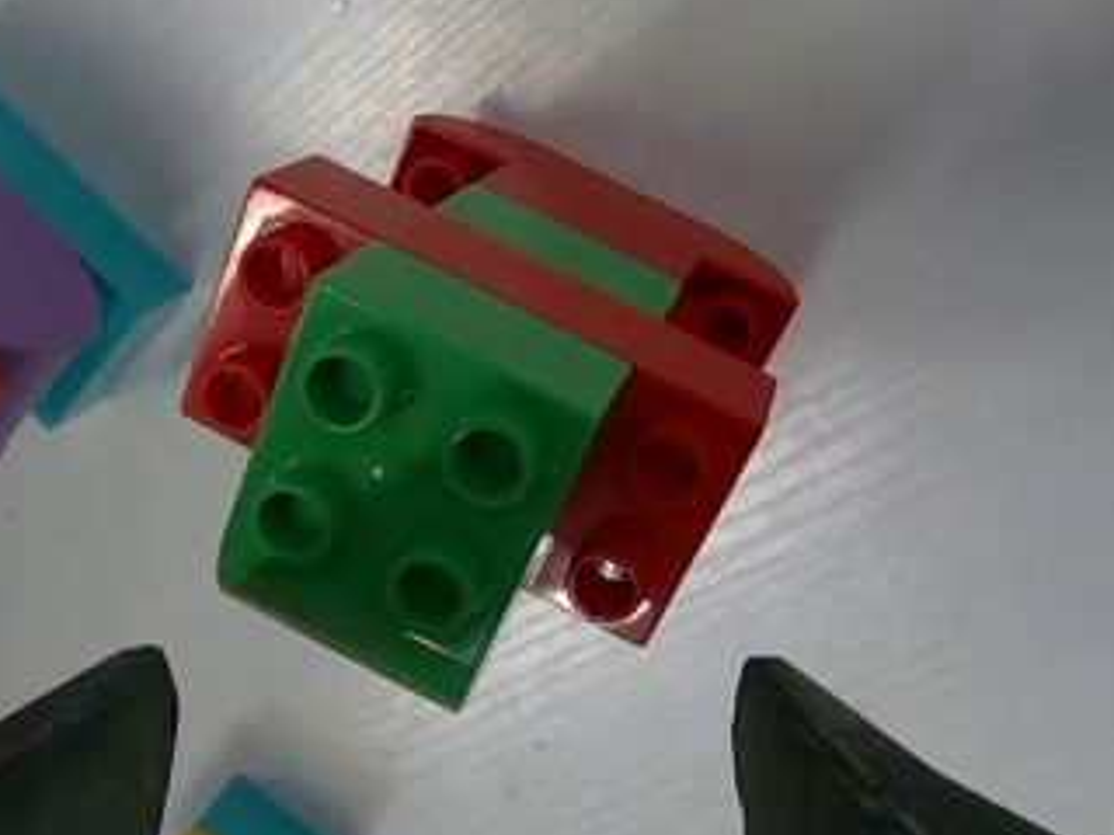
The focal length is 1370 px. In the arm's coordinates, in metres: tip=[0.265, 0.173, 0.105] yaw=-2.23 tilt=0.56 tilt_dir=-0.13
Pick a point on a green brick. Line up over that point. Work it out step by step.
Green brick: at (436, 415)
Spot straight below the gripper: (447, 690)
Offset right in the image: about 0.000 m
Offset up in the image: about 0.031 m
Image right, in the arm's axes = (cos(yaw), sin(yaw)) = (cos(-2.23), sin(-2.23)) = (-0.612, -0.790)
Image up, in the arm's axes = (-sin(yaw), cos(yaw)) = (0.790, -0.612)
Move = offset right * image right + offset up * image up = 0.000 * (-0.612, -0.790) + 0.031 * (0.790, -0.612) = (0.024, -0.019) m
Target = tip + move = (0.265, 0.173) + (0.024, -0.019) = (0.289, 0.154) m
Distance to move = sqrt(0.024^2 + (-0.019)^2) = 0.031 m
Lined up to begin with (within 0.02 m)? 0.031 >= 0.02, so no
